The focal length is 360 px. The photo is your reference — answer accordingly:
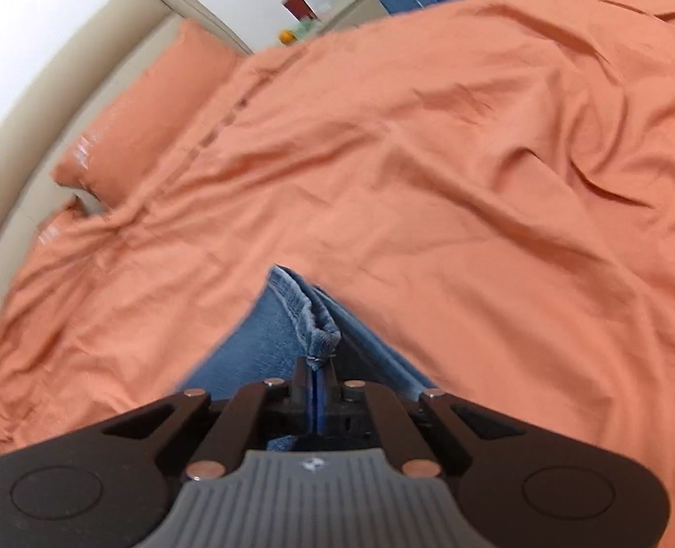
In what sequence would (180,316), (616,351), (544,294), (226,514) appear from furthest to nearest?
(180,316) → (544,294) → (616,351) → (226,514)

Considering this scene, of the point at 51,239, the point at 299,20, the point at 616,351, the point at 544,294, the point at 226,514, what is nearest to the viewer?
the point at 226,514

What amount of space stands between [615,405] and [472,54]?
38.5cm

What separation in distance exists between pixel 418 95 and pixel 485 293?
0.865 feet

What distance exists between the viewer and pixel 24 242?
86.0 centimetres

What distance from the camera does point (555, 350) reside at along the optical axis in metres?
0.148

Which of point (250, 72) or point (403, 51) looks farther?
point (250, 72)

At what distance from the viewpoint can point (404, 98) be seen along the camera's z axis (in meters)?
0.370

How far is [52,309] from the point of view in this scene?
70.1 cm

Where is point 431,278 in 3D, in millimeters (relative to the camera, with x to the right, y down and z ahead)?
(55, 3, 210)

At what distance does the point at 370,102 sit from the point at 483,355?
13.71 inches

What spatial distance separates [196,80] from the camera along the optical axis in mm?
861

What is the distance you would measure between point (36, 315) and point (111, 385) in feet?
1.684

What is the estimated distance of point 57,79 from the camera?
791 millimetres

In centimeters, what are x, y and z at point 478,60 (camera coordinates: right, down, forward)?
(15.6, -23.2, 32.9)

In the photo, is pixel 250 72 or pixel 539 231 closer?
pixel 539 231

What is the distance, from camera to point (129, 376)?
1.377ft

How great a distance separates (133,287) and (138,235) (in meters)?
0.158

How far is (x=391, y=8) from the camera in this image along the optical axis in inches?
43.00

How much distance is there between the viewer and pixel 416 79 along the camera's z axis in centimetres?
37.9

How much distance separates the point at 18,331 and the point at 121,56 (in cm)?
91.1

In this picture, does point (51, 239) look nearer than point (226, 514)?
No

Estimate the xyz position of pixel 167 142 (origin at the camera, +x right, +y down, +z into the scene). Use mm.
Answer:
(-442, -347, 841)
